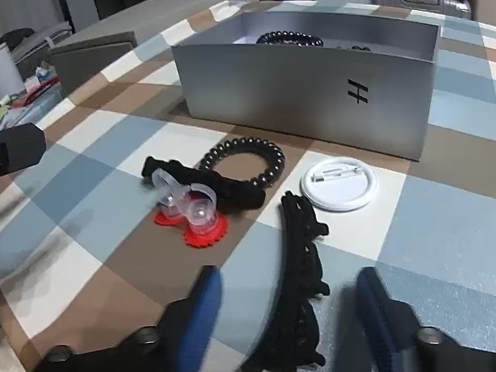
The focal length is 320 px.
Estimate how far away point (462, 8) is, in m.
1.067
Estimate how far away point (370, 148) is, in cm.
19.2
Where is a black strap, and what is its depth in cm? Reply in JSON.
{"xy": [206, 179], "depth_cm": 16.0}
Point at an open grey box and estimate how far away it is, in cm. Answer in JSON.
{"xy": [307, 95], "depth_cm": 18.8}
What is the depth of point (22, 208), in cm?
19.1
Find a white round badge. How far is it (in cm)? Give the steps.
Location: (345, 183)
Edge pixels: (299, 184), (377, 184)
Size in the image = 377 - 299 = 78 px
Physical size ≈ 4.2 cm
Depth = focal length × physical size / size in the image = 320 × 4.2 / 78 = 17.2 cm
